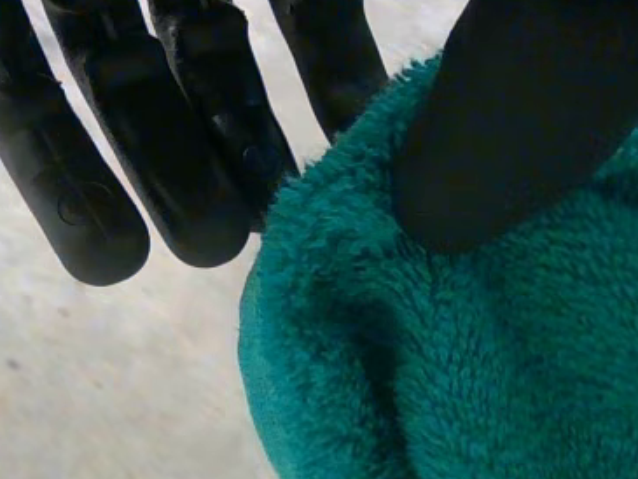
the spot at pixel (49, 352) depth (from camera) ... 0.631 metres
the spot at pixel (98, 450) distance from viewpoint ... 0.591 metres
depth to the spot at pixel (194, 467) ... 0.583 metres
camera depth of the spot at pixel (179, 441) ... 0.593 metres
